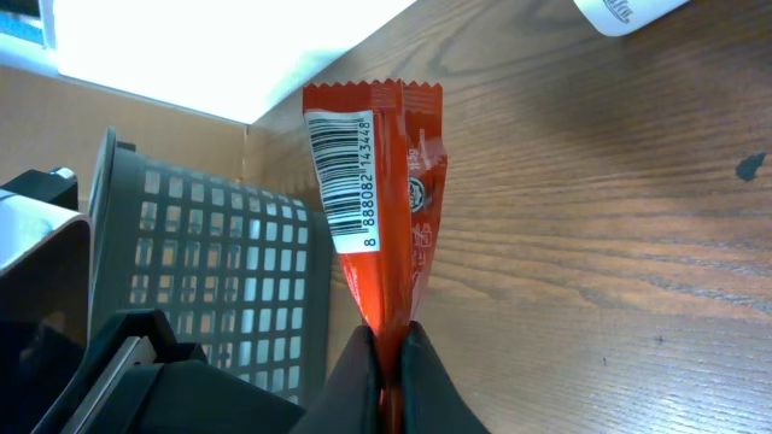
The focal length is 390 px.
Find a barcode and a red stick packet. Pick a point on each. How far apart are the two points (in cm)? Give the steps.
Barcode: at (341, 136), depth ≈ 9.0 cm
Red stick packet: at (374, 122), depth ≈ 9.0 cm
Gap in the image plane ≈ 0.8 cm
Depth gap = 9.0 - 9.0 = 0.0 cm
Straight-line distance = √(gap in the image plane² + depth gap²) = √(0.8² + 0.0²) = 0.8 cm
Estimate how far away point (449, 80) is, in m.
0.413
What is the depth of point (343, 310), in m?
0.511
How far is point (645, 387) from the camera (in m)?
0.241
